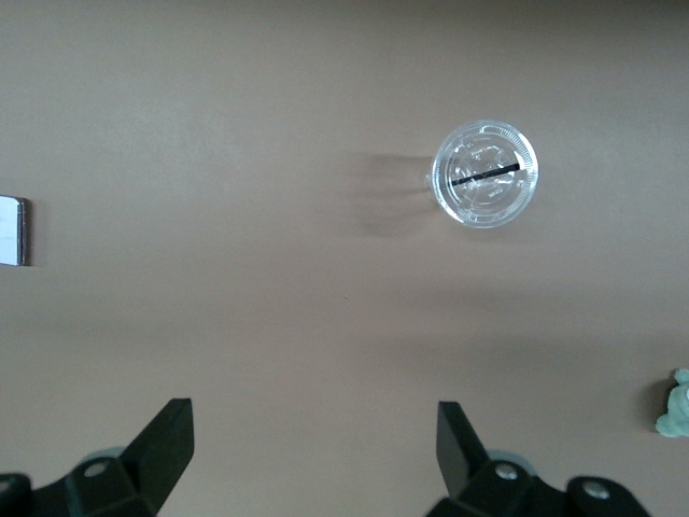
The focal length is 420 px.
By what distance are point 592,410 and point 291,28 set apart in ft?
2.093

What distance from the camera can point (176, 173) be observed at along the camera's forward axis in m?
0.521

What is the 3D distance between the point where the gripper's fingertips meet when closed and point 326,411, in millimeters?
430

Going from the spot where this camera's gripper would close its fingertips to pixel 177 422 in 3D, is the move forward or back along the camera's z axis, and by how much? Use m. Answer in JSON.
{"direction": "back", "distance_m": 0.029}

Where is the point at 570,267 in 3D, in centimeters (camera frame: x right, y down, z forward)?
(29.1, 1.0, 54.1)

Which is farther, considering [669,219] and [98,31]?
[669,219]

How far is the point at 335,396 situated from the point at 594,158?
0.456 m

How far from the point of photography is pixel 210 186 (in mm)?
524

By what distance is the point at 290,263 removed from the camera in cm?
53.8

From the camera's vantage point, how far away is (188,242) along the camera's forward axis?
0.534m

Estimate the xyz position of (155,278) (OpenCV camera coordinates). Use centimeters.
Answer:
(-24.9, 2.4, 54.0)

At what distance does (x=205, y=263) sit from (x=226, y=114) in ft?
0.618

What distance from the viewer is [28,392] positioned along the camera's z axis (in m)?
0.560

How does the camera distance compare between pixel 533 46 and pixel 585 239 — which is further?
pixel 585 239

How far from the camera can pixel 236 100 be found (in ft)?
1.671

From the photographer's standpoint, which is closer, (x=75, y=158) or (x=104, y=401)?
(x=75, y=158)

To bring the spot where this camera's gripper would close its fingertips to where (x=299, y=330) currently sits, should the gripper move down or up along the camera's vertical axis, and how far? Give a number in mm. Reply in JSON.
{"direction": "down", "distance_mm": 33}

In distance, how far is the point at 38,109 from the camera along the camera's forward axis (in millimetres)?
509

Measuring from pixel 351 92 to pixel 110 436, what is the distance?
0.563 m

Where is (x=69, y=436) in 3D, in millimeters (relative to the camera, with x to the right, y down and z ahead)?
(-384, 244, 570)

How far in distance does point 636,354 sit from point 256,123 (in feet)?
1.924

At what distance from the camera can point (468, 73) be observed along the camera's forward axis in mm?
507

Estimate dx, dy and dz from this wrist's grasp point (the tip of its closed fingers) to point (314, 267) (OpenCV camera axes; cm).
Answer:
(-3.1, -5.0, 37.5)

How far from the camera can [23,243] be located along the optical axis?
0.524 m

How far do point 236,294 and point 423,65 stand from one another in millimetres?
371
